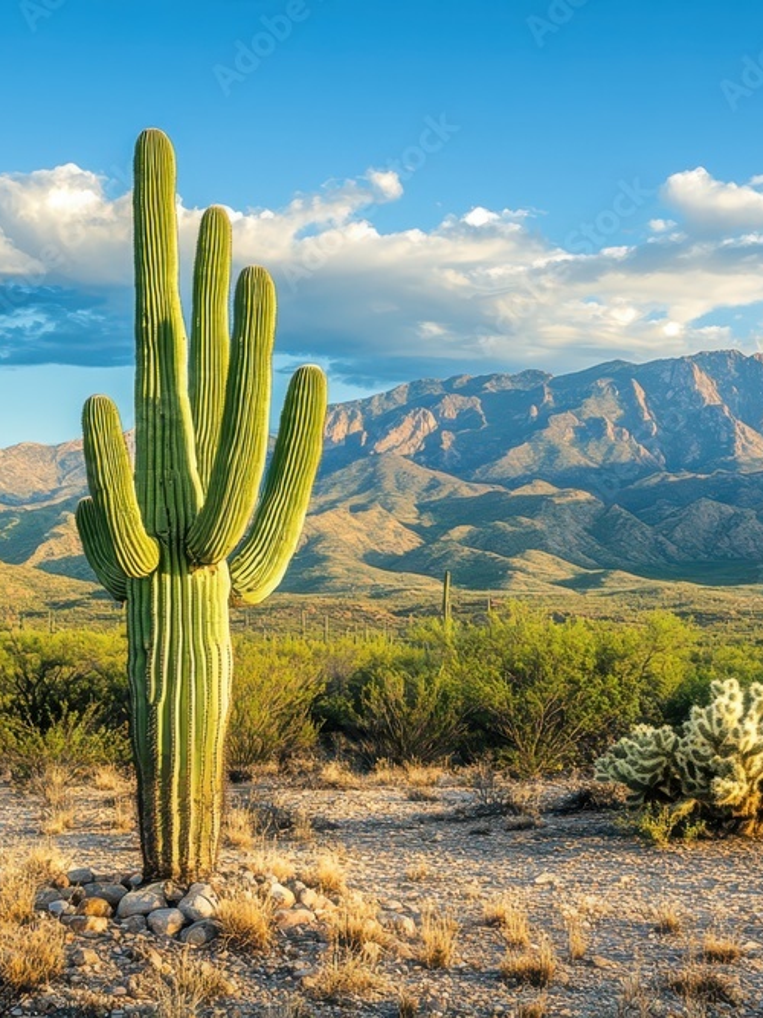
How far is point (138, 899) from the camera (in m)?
6.76
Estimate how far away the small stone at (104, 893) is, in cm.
703.5
